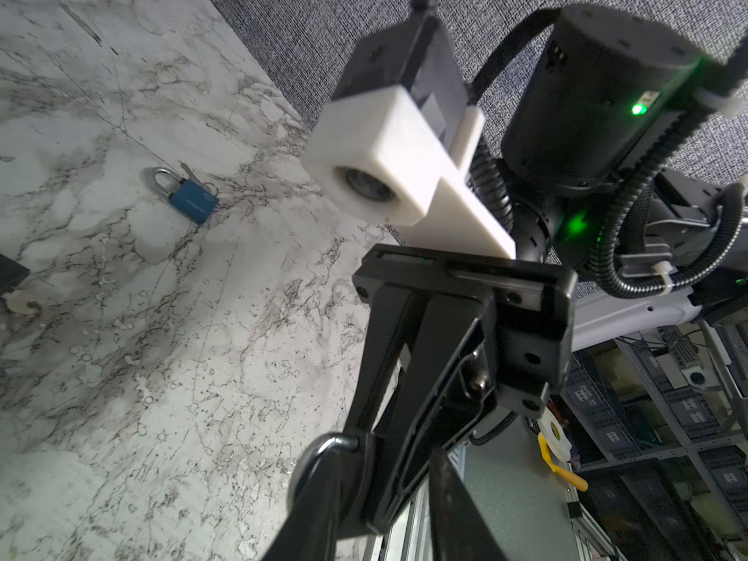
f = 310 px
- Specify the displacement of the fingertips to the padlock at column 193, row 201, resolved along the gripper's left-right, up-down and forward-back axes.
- left: 18.9 centimetres, up: 1.8 centimetres, forward: 26.2 centimetres
